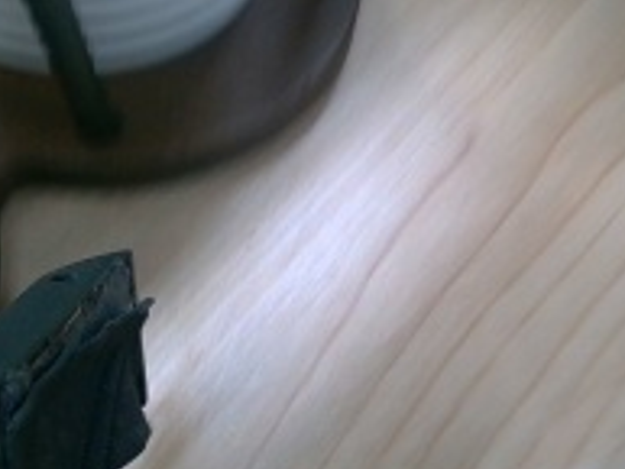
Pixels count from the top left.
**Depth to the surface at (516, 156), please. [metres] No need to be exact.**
About 0.15 m from the camera.

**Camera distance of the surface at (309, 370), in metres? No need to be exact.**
Roughly 0.13 m from the viewpoint.

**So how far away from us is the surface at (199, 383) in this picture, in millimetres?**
Its depth is about 125 mm.

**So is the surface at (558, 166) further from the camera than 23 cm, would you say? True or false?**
false

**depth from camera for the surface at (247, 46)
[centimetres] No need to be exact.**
The surface at (247, 46) sits about 15 cm away.

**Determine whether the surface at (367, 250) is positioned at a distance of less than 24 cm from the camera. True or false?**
true

